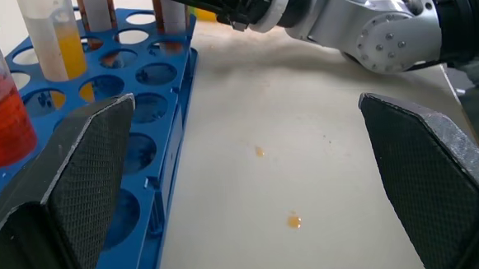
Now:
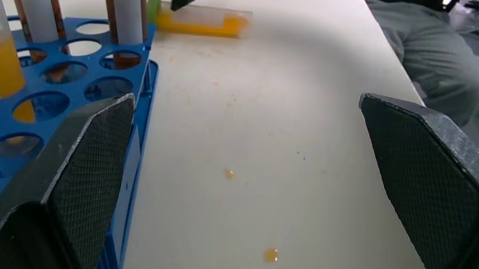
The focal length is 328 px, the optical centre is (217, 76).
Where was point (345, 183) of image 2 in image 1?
[366, 165]
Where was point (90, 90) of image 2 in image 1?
[138, 73]
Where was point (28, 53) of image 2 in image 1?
[86, 40]
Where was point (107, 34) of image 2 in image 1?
[153, 24]
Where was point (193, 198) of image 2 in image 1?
[227, 171]
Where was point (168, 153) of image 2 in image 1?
[206, 131]
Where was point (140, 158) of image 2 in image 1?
[182, 134]
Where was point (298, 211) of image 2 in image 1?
[321, 186]
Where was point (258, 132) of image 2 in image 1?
[288, 115]
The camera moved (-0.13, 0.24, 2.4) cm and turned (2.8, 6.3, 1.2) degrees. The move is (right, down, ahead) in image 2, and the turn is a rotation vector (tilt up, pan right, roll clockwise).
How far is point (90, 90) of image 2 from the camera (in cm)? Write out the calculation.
In image 1: (138, 73)
Lens distortion: small
With the camera's turn undone = (138, 73) rotated by (-2.8, -6.3, -1.2) degrees = (99, 91)
Parallax in x = 99 − 90 = 9 px, too small to triangulate
Depth ≈ 20.0 cm
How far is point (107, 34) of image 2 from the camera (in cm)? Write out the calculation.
In image 1: (153, 24)
Lens distortion: small
With the camera's turn undone = (153, 24) rotated by (-2.8, -6.3, -1.2) degrees = (114, 41)
Parallax in x = 114 − 107 = 7 px, too small to triangulate
Depth ≈ 25.3 cm
